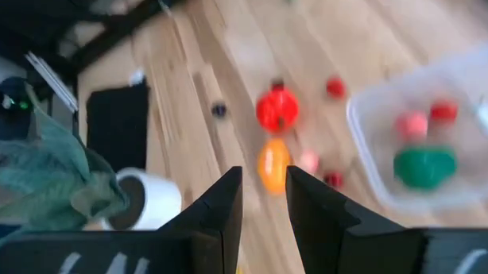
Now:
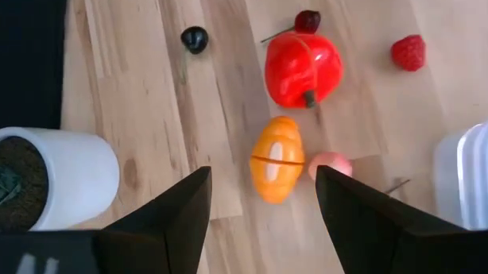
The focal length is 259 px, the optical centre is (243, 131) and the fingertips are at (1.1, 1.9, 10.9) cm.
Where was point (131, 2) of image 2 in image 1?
[182, 95]
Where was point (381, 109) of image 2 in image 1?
[330, 122]
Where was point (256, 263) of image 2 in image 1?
[274, 241]
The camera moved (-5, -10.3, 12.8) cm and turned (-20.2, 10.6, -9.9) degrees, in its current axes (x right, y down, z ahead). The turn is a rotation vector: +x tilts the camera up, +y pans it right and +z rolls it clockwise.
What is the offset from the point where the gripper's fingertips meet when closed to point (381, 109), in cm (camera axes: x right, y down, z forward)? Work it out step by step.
In image 1: (330, 122)
Lens distortion: small
Corrected for the turn = (330, 122) rotated by (20.2, -10.6, 9.9) degrees = (291, 40)
Parallax in x = 291 - 381 = -90 px
Pixels from centre = 291 - 243 = 48 px
Depth = (focal length * move right - pixels from centre * move ahead) / parallax = (259 * (-5) - 48 * 12.8) / (-90) = (-1295 - 614.4) / (-90) = -1909.4 / (-90) = 21.2 cm
Right of the camera = (x - centre x) * depth / focal length = (381 - 243) * 21.2 / 259 = 11.3 cm
Down from the camera = (y - centre y) * depth / focal length = (109 - 131) * 21.2 / 259 = -1.8 cm
Offset = (right, down, depth) - fingertips = (11.3, -1.8, 21.2) - (1.1, 1.9, 10.9) = (10.2, -3.7, 10.3) cm
Would the fingertips close on that exact spot? no
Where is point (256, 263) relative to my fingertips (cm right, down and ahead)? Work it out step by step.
In image 1: (274, 241)
Lens distortion: small
Corrected for the turn = (274, 241) rotated by (20.2, -10.6, 9.9) degrees = (215, 143)
Parallax in y = 143 - 263 = -120 px
Pixels from centre = 143 - 131 = 12 px
Depth = (focal length * move down - pixels from centre * move ahead) / parallax = (259 * (-10.3) - 12 * 12.8) / (-120) = (-2667.7 - 153.6) / (-120) = -2821.3 / (-120) = 23.5 cm
Right of the camera = (x - centre x) * depth / focal length = (256 - 243) * 23.5 / 259 = 1.2 cm
Down from the camera = (y - centre y) * depth / focal length = (263 - 131) * 23.5 / 259 = 12.0 cm
Offset = (right, down, depth) - fingertips = (1.2, 12.0, 23.5) - (1.1, 1.9, 10.9) = (0.1, 10.1, 12.6) cm
Would the fingertips close on that exact spot? no
